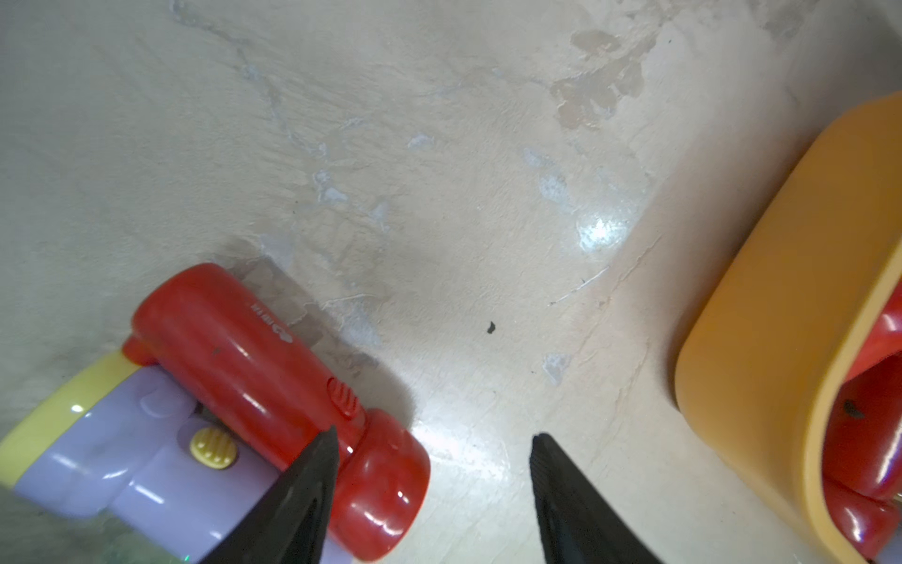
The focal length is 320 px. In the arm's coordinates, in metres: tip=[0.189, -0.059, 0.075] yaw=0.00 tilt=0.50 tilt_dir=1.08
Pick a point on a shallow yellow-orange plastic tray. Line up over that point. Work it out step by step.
Shallow yellow-orange plastic tray: at (775, 341)
Where the gripper would land: (407, 378)
Gap right in the picture ≈ 0.152 m
Gap up in the picture ≈ 0.021 m
Picture right, in the arm's axes = (cos(yaw), sin(yaw)) = (cos(0.00), sin(0.00)) = (1.000, 0.000)
Picture up, in the arm's axes = (-sin(yaw), cos(yaw)) = (0.000, 1.000)
Move = gap right * picture right + gap up * picture up = 0.152 * (1.000, 0.000) + 0.021 * (0.000, 1.000) = (0.152, 0.021) m
Goal = tip + move = (0.189, -0.059) + (0.152, 0.021) = (0.341, -0.038) m
Distance to move = sqrt(0.152^2 + 0.021^2) = 0.153 m
Already lined up (within 0.02 m)? 0.153 >= 0.02, so no
